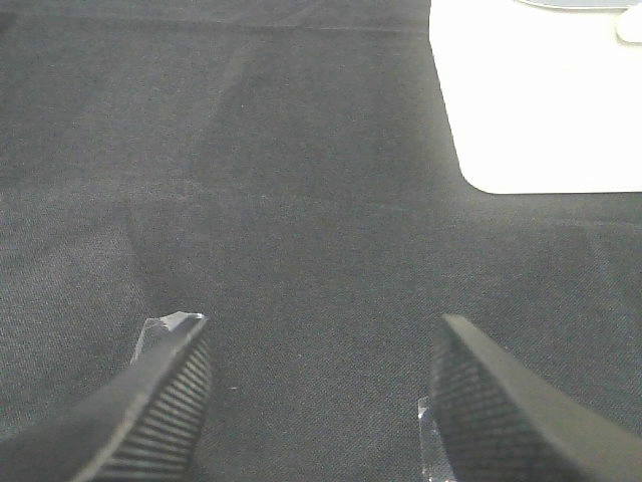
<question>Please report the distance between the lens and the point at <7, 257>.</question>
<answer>Roughly 45.0 centimeters.</answer>
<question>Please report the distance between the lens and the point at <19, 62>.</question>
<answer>Roughly 65.8 centimeters.</answer>
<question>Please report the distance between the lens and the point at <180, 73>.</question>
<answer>Roughly 62.9 centimeters.</answer>
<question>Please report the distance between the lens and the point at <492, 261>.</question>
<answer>Roughly 43.1 centimeters.</answer>
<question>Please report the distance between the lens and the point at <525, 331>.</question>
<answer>Roughly 38.9 centimeters.</answer>
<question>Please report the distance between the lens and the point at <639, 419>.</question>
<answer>Roughly 34.4 centimeters.</answer>
